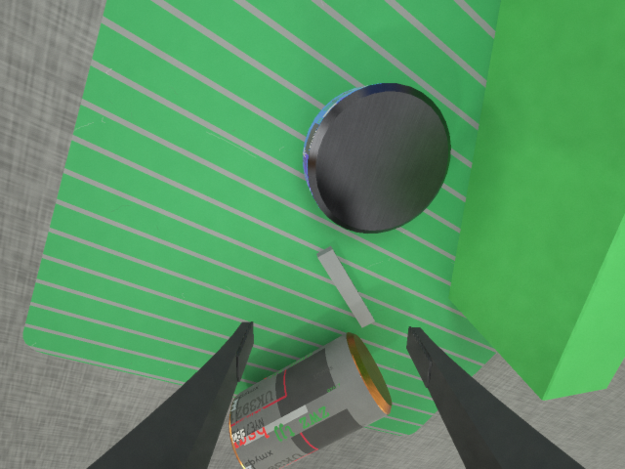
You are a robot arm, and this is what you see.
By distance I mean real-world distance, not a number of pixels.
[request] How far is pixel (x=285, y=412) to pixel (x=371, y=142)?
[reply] Approximately 199 mm
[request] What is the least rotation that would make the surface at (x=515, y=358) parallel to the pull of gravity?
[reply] Approximately 0°
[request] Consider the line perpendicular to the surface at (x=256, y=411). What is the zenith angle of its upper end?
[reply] Approximately 73°
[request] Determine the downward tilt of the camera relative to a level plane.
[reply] Approximately 64°
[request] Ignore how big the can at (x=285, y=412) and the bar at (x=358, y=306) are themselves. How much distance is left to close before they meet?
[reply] Approximately 8 mm
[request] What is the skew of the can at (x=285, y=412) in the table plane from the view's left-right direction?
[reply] Approximately 31°
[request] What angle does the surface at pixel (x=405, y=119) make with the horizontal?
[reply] Approximately 0°
